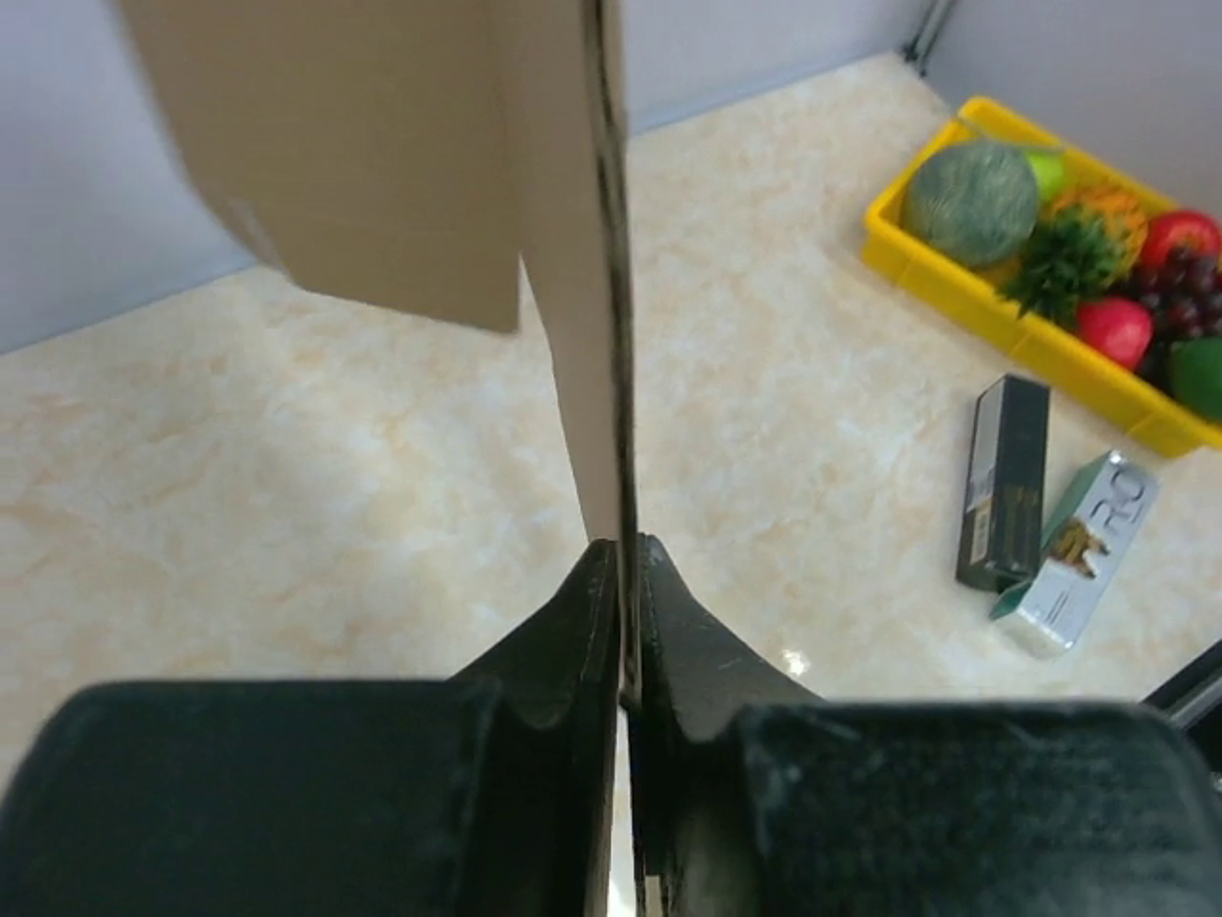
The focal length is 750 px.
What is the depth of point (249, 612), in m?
0.549
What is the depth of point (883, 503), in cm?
63.3
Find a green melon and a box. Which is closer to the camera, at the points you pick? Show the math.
Green melon: pixel (974, 195), depth ≈ 65.4 cm
Box: pixel (1003, 505), depth ≈ 58.9 cm
Compare the depths: 58.9 < 65.4
Answer: box
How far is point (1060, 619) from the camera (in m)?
0.556
